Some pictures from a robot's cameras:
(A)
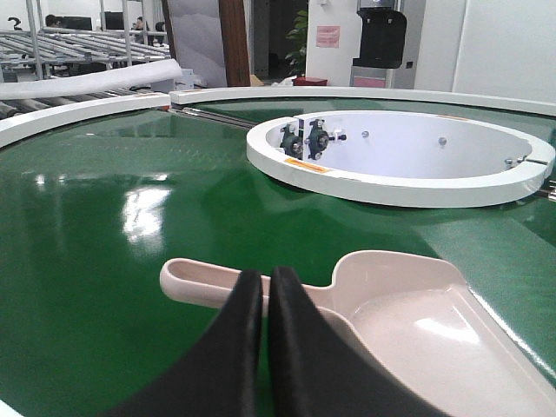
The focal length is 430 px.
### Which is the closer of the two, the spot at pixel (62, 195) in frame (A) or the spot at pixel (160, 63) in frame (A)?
the spot at pixel (62, 195) in frame (A)

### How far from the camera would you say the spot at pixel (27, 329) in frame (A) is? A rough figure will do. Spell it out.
three hundred sixty-eight millimetres

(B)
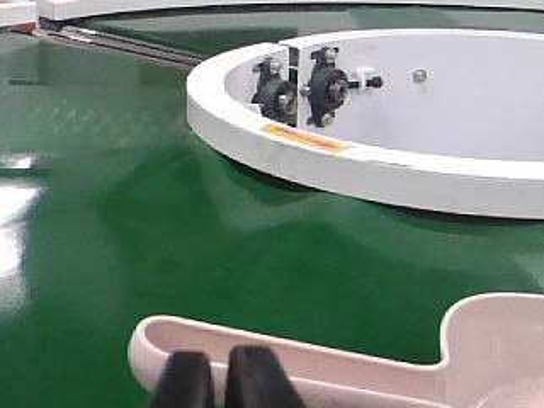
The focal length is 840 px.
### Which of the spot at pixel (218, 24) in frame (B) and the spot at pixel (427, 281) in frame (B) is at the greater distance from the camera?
the spot at pixel (218, 24) in frame (B)

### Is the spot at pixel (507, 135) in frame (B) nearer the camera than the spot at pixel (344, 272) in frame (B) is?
no

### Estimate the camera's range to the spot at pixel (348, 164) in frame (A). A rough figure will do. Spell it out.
one thousand one hundred sixty-four millimetres

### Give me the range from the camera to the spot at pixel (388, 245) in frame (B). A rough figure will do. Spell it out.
five hundred ninety-three millimetres

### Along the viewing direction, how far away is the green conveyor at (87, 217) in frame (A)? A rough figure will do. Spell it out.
five hundred seventy-nine millimetres

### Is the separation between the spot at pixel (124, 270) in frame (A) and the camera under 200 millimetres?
no

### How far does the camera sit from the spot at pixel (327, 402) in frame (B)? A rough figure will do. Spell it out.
two hundred ninety-four millimetres

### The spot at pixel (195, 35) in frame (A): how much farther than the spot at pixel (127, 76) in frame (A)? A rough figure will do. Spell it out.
three hundred forty-five millimetres

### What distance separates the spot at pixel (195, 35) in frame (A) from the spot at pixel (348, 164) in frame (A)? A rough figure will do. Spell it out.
one thousand two hundred forty-six millimetres

